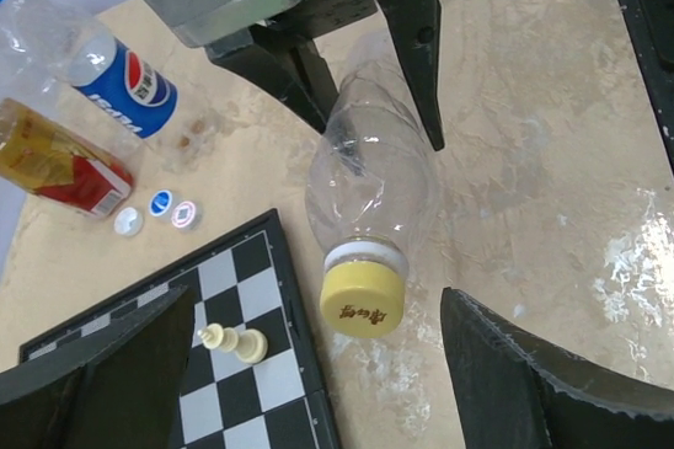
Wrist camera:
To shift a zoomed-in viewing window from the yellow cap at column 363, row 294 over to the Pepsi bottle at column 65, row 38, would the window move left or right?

left

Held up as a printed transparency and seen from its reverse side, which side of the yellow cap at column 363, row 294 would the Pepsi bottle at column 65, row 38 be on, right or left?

right

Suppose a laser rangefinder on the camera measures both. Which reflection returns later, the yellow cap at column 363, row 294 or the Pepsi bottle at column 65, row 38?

the Pepsi bottle

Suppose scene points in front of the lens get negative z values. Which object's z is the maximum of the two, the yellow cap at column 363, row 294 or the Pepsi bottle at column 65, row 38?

the yellow cap

